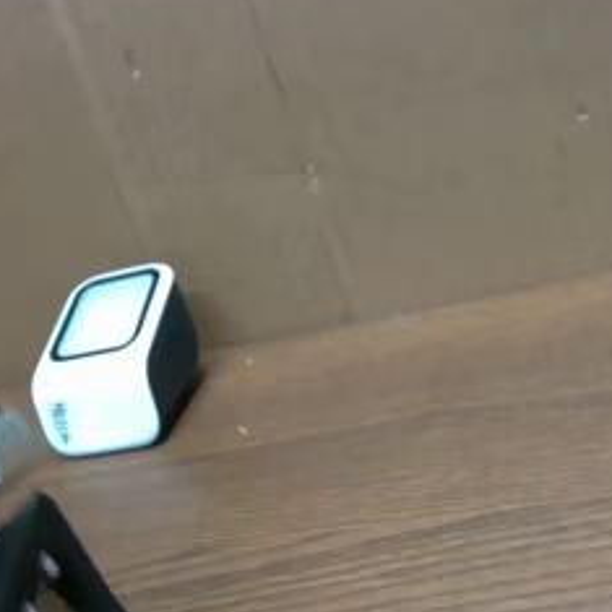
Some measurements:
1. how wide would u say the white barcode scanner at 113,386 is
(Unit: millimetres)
117 millimetres
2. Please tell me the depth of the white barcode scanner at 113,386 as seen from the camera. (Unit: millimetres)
555 millimetres
